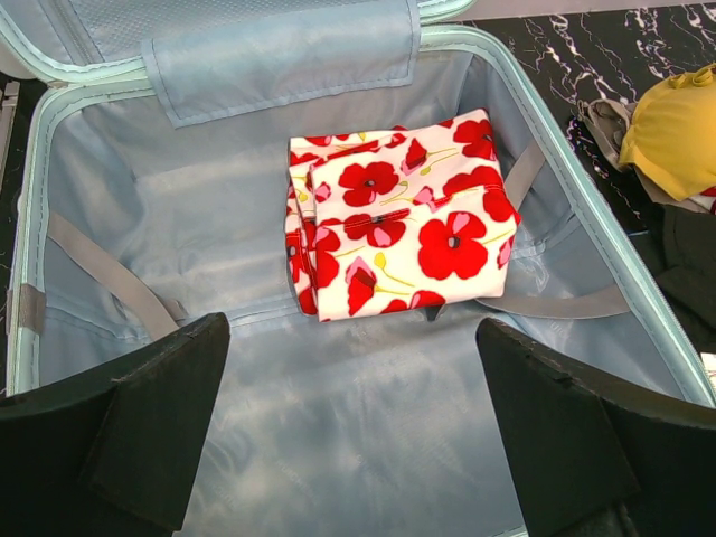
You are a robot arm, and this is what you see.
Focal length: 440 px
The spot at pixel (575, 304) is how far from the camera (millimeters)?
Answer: That's 360 millimeters.
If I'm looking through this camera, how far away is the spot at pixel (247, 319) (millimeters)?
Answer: The depth is 391 millimeters.
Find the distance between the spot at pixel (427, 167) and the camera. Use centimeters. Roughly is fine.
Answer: Roughly 43 centimeters.
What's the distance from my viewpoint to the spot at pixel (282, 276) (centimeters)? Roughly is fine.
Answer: Roughly 41 centimeters from the viewpoint.
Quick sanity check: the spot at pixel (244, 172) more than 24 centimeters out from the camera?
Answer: Yes
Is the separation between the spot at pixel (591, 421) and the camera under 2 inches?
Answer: No
